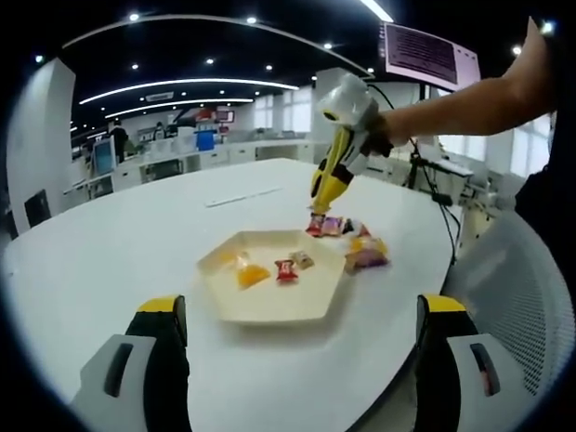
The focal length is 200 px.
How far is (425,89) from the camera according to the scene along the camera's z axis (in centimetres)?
61.7

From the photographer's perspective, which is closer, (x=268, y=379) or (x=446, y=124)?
(x=268, y=379)

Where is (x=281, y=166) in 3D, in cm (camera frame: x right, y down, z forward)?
(-4.1, -28.5, 111.6)

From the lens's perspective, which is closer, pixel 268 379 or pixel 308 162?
pixel 268 379

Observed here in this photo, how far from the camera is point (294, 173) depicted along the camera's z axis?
0.952 metres

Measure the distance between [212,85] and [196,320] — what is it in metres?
6.458

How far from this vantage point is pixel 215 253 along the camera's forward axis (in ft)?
0.979

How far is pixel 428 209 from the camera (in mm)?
552

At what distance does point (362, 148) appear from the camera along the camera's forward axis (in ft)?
0.852

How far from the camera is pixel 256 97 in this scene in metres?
5.542

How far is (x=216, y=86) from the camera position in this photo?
486.6 centimetres

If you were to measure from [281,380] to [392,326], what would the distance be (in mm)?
151

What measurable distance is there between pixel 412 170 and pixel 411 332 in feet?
2.759

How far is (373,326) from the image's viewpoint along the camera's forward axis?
20.2cm

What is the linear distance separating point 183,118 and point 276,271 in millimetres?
7084

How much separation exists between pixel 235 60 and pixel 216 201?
4.649 m

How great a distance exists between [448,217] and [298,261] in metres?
0.539

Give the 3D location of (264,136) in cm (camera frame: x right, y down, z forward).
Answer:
(-53.5, -176.5, 408.4)

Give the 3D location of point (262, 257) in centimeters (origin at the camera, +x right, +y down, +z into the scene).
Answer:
(-4.4, 7.2, 33.2)

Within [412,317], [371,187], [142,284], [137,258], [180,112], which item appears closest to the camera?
[412,317]

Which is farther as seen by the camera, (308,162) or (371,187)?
(308,162)

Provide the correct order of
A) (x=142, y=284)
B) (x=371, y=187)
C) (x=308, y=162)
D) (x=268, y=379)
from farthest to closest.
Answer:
1. (x=308, y=162)
2. (x=371, y=187)
3. (x=142, y=284)
4. (x=268, y=379)

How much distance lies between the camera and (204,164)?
2.265m
